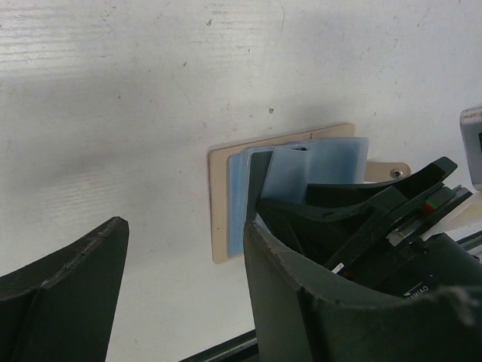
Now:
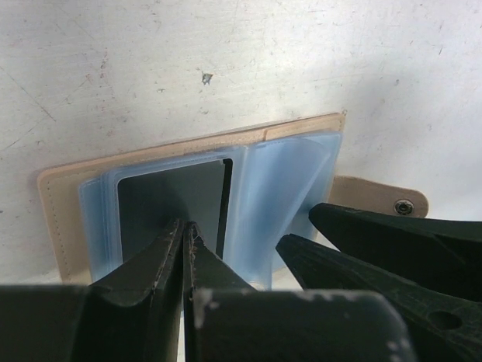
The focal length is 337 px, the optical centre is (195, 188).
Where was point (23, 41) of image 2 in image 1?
[201, 94]
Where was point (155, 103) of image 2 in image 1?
[248, 122]
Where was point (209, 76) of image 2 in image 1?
[272, 109]
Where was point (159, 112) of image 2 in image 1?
[249, 126]
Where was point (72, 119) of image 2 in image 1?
[214, 128]
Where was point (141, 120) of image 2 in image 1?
[241, 130]
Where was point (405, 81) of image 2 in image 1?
[380, 113]
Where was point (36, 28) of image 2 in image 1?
[206, 89]
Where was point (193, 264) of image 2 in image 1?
on the gripper
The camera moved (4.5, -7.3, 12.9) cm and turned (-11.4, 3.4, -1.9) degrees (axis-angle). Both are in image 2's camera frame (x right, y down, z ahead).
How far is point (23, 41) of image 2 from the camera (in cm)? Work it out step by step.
Same point in image 1: (201, 94)
Lens distortion: small
Corrected for the turn = (201, 94) rotated by (11.4, -3.4, 1.9) degrees = (185, 16)
Parallax in x = 185 - 23 = 162 px
Pixels from centre = 185 - 195 = -10 px
Depth = (focal length * move right - pixels from centre * move ahead) / parallax = (337 * 4.5 - (-10) * 12.9) / 162 = (1516.5 - (-129)) / 162 = 1645.5 / 162 = 10.2 cm
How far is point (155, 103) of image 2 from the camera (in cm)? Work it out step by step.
Same point in image 1: (248, 122)
Lens distortion: small
Corrected for the turn = (248, 122) rotated by (11.4, -3.4, 1.9) degrees = (234, 51)
Parallax in x = 234 - 155 = 79 px
Pixels from centre = 234 - 195 = 39 px
Depth = (focal length * move right - pixels from centre * move ahead) / parallax = (337 * 4.5 - 39 * 12.9) / 79 = (1516.5 - 503.1) / 79 = 1013.4 / 79 = 12.8 cm
